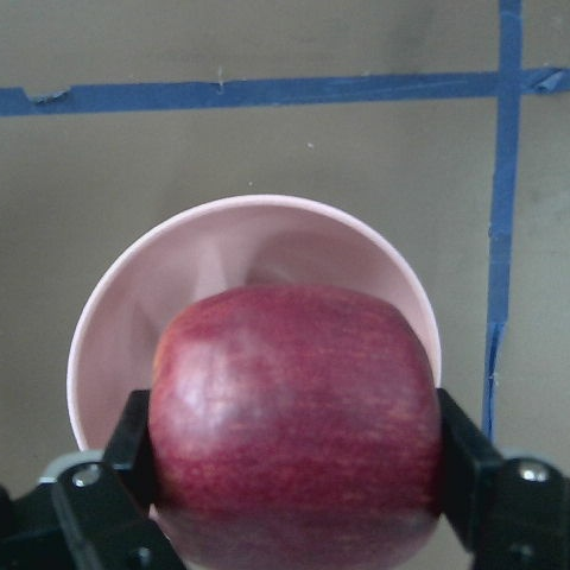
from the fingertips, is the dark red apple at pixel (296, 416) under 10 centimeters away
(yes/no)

Yes

